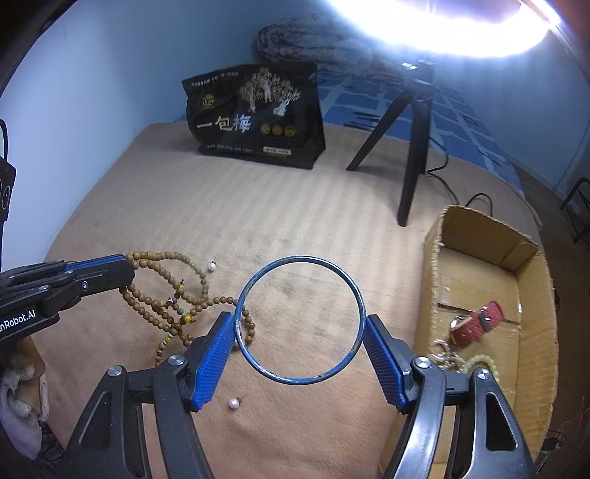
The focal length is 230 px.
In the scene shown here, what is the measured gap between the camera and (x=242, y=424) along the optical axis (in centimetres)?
15.5

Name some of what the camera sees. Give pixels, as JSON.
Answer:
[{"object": "cardboard box", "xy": [531, 265]}, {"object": "blue bangle", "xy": [299, 320]}]

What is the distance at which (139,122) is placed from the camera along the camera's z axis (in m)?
0.45

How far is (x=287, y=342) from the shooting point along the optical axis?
0.640 feet

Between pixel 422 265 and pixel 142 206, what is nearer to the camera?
pixel 422 265

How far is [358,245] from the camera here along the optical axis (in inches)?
9.74

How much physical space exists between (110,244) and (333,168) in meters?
0.38

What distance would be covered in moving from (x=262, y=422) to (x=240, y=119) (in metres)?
0.40

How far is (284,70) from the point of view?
0.736 feet

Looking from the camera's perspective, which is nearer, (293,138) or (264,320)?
(264,320)

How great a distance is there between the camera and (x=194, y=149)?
38.8 cm

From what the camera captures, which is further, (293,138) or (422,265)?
(293,138)

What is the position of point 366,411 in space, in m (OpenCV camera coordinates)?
(0.060, 0.134, 0.156)

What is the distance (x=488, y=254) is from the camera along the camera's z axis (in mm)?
209

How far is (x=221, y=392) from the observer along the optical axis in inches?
6.72

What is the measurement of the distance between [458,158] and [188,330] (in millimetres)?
537

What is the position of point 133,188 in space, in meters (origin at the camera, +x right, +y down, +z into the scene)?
(-0.317, -0.131, 0.342)

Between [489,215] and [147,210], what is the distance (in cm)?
55.5
